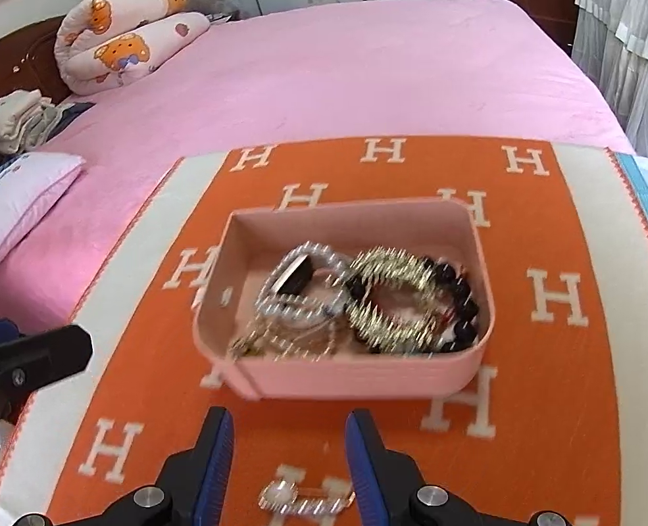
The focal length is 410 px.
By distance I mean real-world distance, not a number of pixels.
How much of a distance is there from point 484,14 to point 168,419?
63.06 inches

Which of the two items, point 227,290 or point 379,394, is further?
point 227,290

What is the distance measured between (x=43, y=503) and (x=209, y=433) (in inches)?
9.55

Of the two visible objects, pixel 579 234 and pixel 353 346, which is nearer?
pixel 353 346

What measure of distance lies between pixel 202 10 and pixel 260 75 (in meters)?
1.932

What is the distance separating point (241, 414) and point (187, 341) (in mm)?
79

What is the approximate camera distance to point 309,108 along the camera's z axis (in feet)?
2.638

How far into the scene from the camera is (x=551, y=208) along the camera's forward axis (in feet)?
1.024

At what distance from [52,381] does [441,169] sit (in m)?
0.355

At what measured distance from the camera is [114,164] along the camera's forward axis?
854 mm

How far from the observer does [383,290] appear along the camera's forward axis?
258 mm

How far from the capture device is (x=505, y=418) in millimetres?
203

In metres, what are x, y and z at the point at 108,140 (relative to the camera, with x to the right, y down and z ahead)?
(-0.592, -0.367, 0.984)

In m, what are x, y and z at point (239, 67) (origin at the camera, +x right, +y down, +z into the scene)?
(-0.247, -0.625, 1.146)

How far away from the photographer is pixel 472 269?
24.9 cm

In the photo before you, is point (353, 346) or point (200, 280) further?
point (200, 280)

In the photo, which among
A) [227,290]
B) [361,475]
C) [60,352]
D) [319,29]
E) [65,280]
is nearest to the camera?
[361,475]

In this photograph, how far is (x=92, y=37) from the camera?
1331 mm

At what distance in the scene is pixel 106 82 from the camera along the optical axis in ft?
4.742

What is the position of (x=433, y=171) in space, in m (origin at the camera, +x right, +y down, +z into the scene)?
(0.104, -0.089, 0.370)

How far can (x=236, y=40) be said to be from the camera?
4.729 feet

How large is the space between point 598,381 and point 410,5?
1.681 meters

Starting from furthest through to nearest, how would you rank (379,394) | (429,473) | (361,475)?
(379,394) → (429,473) → (361,475)
